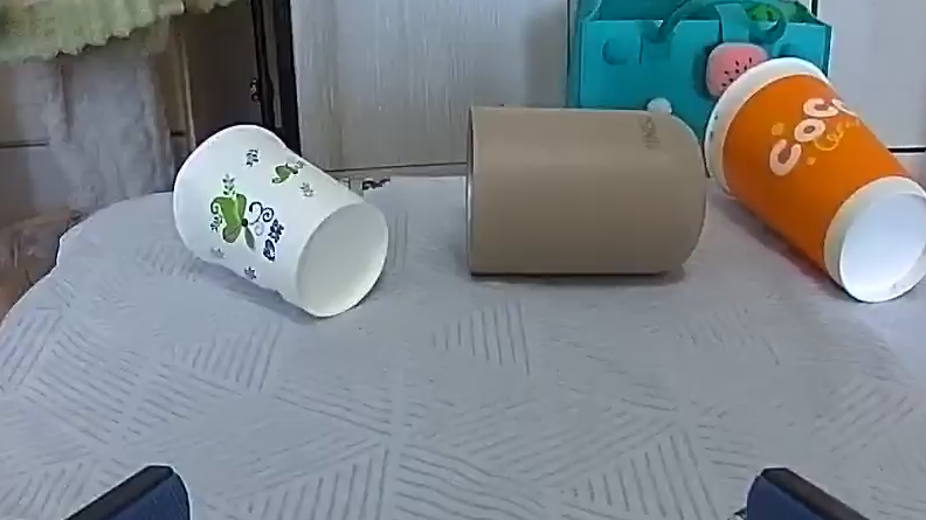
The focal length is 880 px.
Moving the teal felt bag near (693, 46) horizontally to reach the white floral paper cup near (278, 221): right or left?

left

Can you confirm whether the white floral paper cup near (278, 221) is wider than 0.03 m? (yes/no)

yes

quick one: does the white floral paper cup near (278, 221) move right or left to get to the tan cup near (582, 191)?

right

Taking the white floral paper cup near (278, 221) as the reference, is the teal felt bag near (693, 46) closer or farther from the camera's point of view?

farther

So to get the tan cup near (582, 191) to the teal felt bag near (693, 46), are we moving it closer to the camera or farther from the camera?

farther

If you start at the teal felt bag near (693, 46) and move toward the tan cup near (582, 191) in the picture, do you go down or up?

down

Considering only the image's vertical axis, to reach the teal felt bag near (693, 46), which way does the white floral paper cup near (278, 221) need to move?

up

